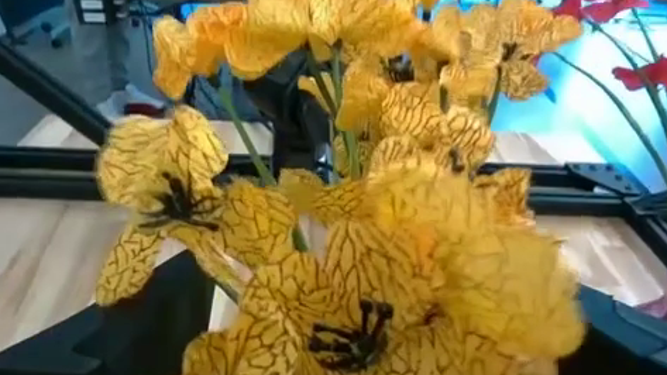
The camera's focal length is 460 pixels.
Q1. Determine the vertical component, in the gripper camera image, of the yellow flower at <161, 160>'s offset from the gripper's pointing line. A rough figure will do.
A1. Move 3 cm up.

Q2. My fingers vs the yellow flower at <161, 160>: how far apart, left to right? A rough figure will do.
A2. 4 cm to the left, roughly.

